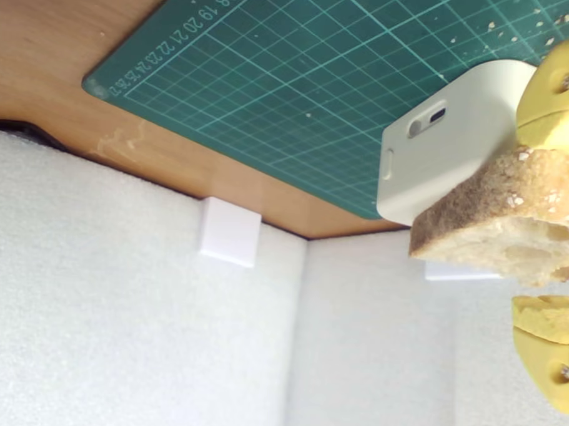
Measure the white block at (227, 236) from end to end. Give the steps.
Actual size ≈ 6.6 cm
Opposite edges: (221, 259), (236, 206)
Size in the image = sqrt((236 - 221)^2 + (259 - 206)^2) = 55 px
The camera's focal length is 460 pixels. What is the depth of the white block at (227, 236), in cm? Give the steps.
Depth = focal length * actual size / size in the image = 460 * 6.6 / 55 = 55.2 cm
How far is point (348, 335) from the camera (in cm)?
53.7
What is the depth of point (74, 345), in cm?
43.1
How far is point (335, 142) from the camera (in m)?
0.354
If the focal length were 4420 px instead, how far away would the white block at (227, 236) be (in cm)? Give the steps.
Depth = focal length * actual size / size in the image = 4420 * 6.6 / 55 = 530.4 cm
